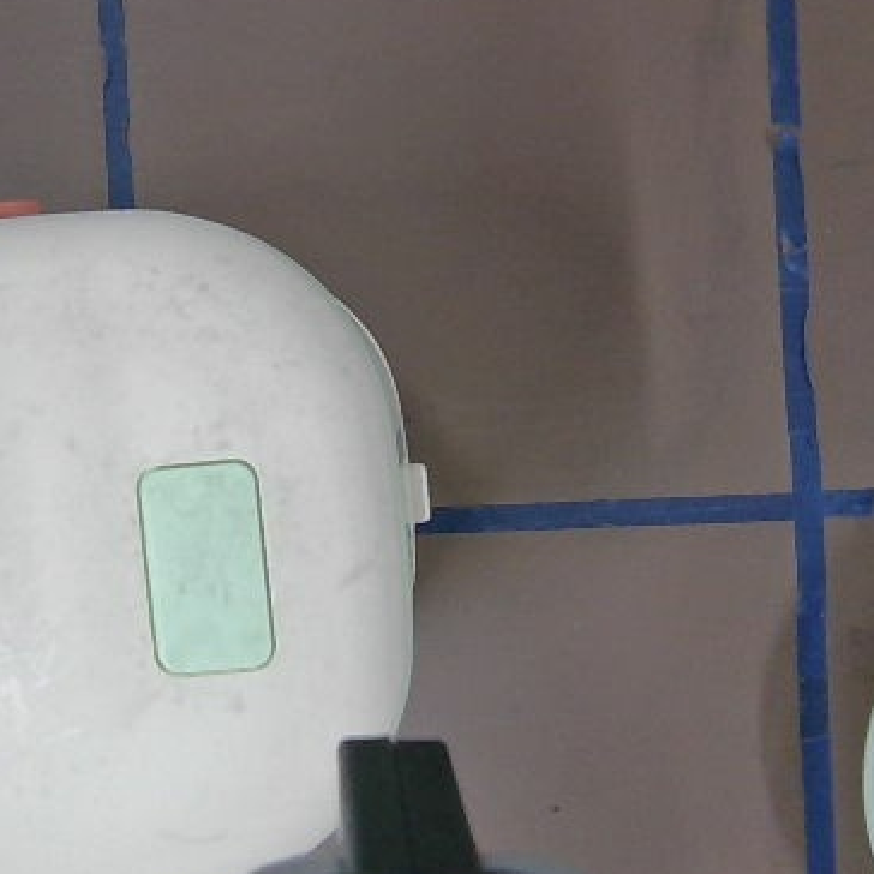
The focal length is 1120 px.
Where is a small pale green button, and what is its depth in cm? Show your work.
Pixel: (200, 512)
Edge pixels: (195, 463), (216, 671)
Span in pixels = √((216 − 195)² + (671 − 463)²) = 209 px
Actual span ≈ 4.5 cm
Distance = focal length × actual span ÷ span in pixels = 1120 × 4.5 ÷ 209 = 24.1 cm
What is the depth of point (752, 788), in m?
0.408
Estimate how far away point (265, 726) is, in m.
0.240
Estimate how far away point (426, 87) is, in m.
0.414
